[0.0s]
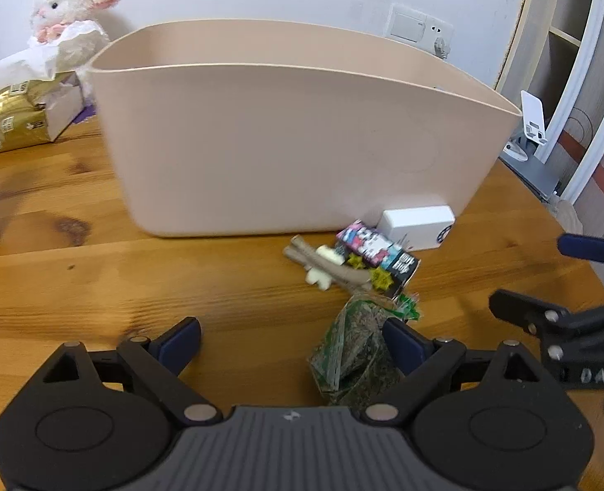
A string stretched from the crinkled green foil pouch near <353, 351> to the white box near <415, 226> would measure 10.8 centimeters.
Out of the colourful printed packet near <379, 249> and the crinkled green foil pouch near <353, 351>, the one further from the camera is the colourful printed packet.
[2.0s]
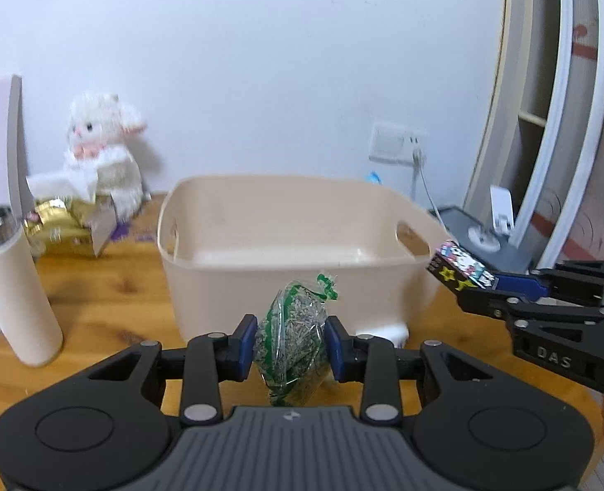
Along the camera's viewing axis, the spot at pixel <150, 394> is 7.1 centimeters out.
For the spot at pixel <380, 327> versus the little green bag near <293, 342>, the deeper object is the spot at pixel <380, 327>.
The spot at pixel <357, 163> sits 70.7 centimeters from the camera.
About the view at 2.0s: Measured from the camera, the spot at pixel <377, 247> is 45.6 centimeters away.
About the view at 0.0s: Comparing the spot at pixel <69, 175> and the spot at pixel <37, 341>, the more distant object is the spot at pixel <69, 175>.
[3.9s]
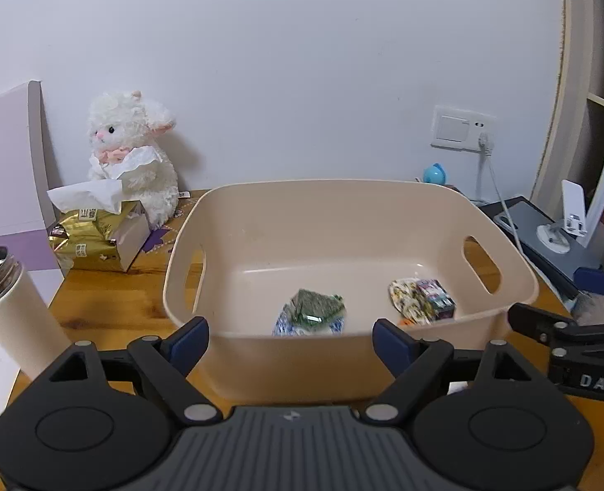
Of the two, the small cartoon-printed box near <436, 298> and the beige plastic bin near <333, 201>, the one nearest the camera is the small cartoon-printed box.
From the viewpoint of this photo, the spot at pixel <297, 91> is 49.6 centimeters away.
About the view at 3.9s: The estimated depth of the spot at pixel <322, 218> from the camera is 35.6 centimeters.
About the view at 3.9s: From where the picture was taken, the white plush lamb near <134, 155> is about 39.7 centimeters away.
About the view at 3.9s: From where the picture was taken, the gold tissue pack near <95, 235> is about 36.1 centimeters away.
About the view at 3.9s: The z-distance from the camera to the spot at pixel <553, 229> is 54.1 centimeters.
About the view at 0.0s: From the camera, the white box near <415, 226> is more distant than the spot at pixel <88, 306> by 5.2 centimeters.
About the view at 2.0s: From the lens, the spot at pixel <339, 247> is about 47.0 centimeters away.
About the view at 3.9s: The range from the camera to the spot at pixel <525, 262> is 22.2 centimeters.
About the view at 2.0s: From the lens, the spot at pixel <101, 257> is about 38.2 centimeters away.
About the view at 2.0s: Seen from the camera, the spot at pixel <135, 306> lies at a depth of 31.9 centimeters.
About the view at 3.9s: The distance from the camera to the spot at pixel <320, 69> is 47.6 centimeters.
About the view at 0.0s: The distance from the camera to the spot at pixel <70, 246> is 17.4 centimeters.
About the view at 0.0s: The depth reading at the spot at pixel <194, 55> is 25.2 centimeters.
